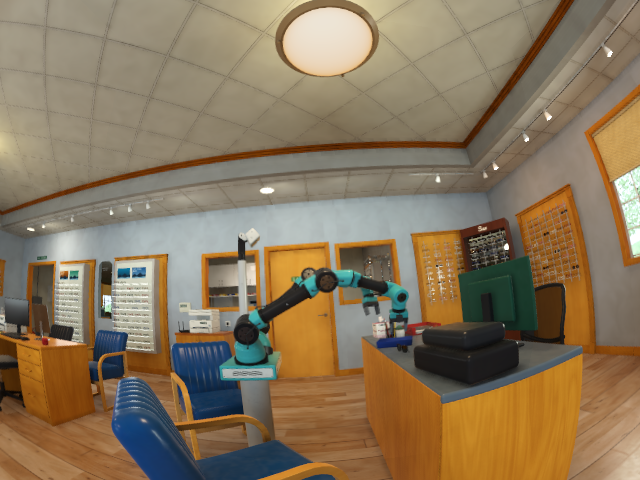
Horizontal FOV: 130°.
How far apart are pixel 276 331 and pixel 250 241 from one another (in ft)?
9.799

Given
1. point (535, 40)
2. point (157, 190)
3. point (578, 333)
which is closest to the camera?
point (535, 40)

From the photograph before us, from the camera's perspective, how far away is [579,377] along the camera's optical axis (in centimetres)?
64.8

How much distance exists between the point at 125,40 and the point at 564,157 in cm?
488.4

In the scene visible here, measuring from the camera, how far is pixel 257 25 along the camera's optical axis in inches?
68.49

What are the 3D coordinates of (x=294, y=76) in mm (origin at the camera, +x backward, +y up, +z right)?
(-2370, 1551, -242)

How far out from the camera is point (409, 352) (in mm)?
1396

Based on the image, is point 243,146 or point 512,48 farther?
point 243,146

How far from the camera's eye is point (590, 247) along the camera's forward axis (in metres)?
2.272

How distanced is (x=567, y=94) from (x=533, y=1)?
3.742ft

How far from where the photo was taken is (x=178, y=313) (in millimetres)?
4226

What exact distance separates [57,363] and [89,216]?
354.9 cm

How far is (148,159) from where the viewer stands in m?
3.368

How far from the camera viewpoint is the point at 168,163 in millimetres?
3573

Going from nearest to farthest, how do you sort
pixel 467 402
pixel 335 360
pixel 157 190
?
pixel 467 402 → pixel 157 190 → pixel 335 360

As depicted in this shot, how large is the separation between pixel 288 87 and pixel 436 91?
158.2 cm

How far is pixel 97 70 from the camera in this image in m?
1.700

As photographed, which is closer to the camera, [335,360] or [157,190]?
[157,190]

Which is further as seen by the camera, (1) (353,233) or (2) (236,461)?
(1) (353,233)

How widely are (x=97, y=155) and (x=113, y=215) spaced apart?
1.618 m

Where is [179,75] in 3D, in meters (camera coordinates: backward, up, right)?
(-2.099, 1.532, -1.309)

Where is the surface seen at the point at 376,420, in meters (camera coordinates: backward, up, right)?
(-1.739, -1.312, 0.411)

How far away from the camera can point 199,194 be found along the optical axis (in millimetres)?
3939
